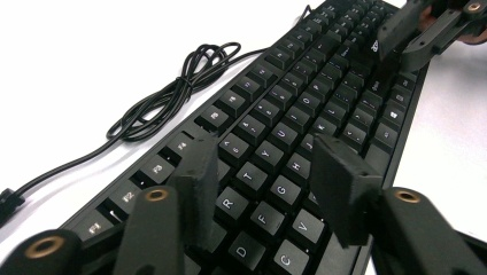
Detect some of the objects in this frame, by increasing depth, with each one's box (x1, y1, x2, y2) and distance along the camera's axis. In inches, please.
- black keyboard: [62, 0, 427, 275]; 7.8 in
- black coiled cable: [0, 42, 265, 226]; 8.2 in

